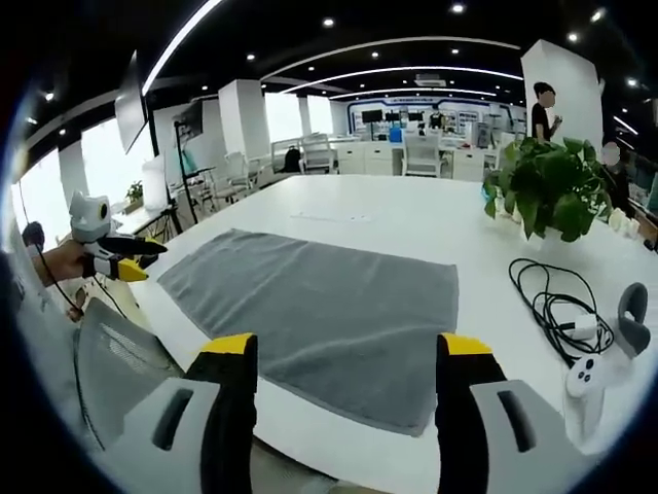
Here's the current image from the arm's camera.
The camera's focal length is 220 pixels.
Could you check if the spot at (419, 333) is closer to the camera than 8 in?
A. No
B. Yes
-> A. No
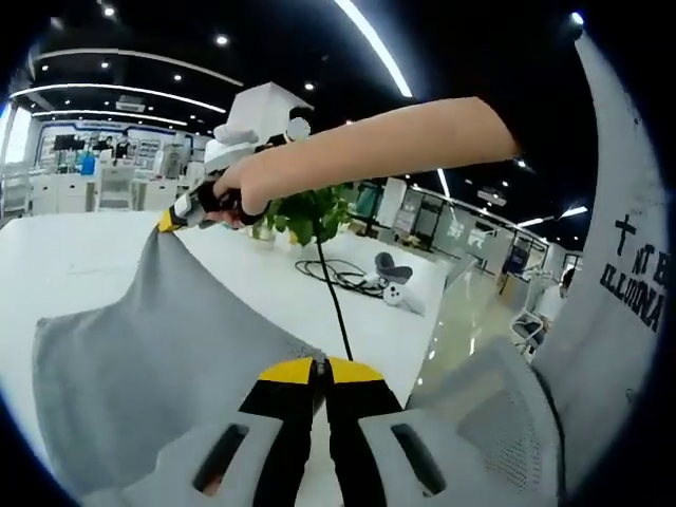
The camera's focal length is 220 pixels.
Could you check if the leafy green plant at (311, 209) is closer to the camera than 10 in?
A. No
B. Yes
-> A. No
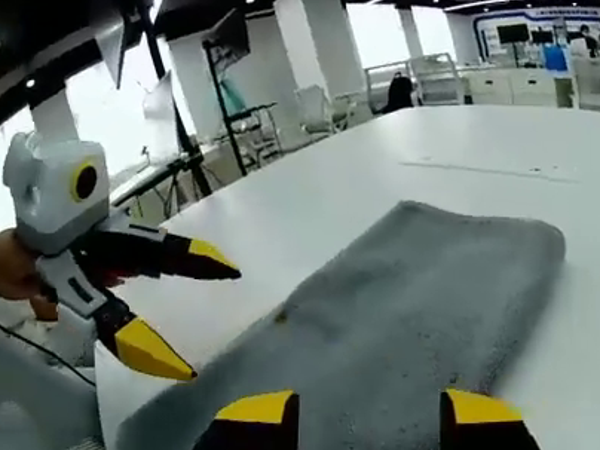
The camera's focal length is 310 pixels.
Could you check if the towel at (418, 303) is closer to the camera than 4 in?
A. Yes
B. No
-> B. No
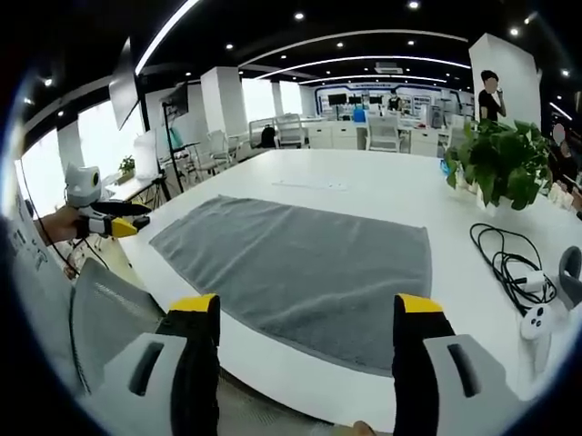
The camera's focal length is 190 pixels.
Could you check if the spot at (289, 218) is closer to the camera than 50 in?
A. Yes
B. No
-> A. Yes
